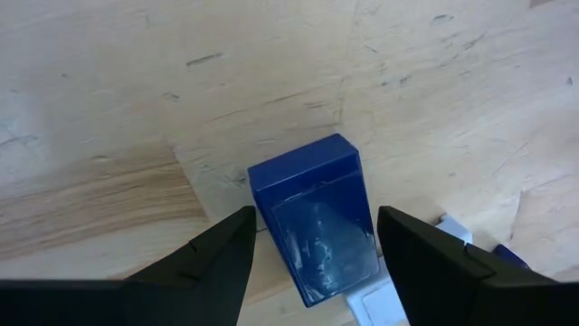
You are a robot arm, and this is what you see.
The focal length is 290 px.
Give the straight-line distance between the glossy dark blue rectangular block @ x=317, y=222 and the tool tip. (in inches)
0.6
